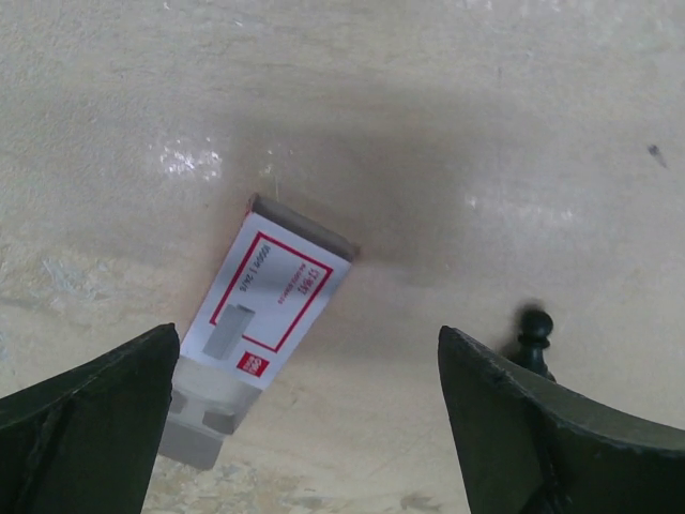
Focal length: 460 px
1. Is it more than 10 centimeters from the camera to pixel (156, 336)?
yes
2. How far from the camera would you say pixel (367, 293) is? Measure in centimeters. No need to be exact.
about 17 centimeters
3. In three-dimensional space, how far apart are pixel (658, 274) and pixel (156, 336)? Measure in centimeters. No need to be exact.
about 17 centimeters
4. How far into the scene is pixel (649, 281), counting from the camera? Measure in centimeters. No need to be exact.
about 16 centimeters
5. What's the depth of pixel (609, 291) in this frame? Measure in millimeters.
about 165 millimeters
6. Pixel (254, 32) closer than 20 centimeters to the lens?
yes
